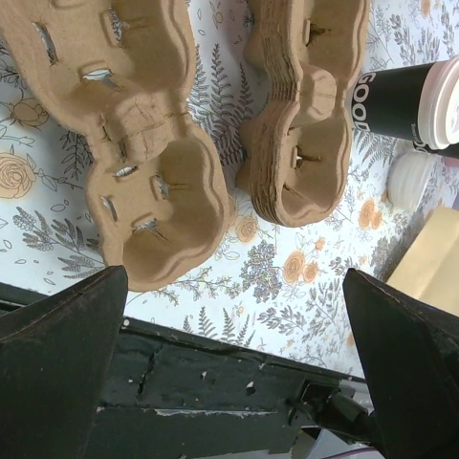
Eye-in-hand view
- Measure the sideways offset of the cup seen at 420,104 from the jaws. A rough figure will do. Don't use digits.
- one hundred seventy-eight millimetres to the right
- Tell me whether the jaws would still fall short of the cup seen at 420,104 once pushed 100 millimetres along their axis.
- yes
